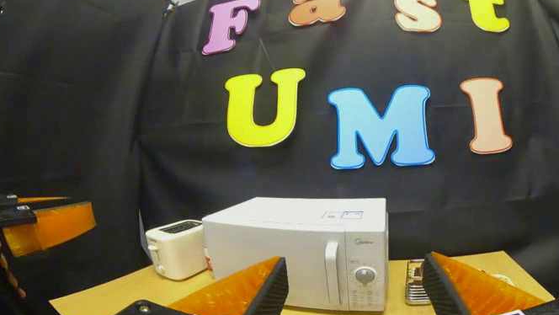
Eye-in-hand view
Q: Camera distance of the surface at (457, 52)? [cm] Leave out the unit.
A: 74.1
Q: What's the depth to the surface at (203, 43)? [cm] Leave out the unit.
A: 111.4
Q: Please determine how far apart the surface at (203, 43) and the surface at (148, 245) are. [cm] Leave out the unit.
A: 95.5
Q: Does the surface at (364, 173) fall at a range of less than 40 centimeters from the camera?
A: No
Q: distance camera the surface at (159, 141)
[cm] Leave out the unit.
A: 114.9
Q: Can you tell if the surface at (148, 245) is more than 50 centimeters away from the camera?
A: Yes
